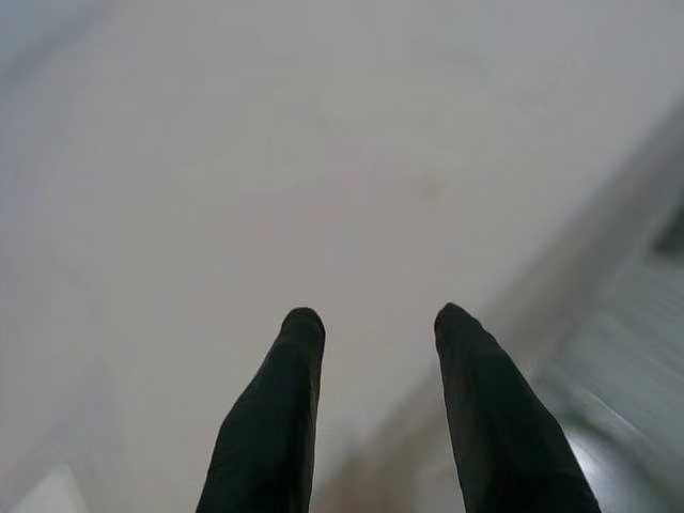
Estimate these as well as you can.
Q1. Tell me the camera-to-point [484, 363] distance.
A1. 7.8 centimetres

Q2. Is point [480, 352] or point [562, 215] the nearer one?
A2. Point [480, 352]

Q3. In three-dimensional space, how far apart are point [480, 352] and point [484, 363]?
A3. 0.4 centimetres

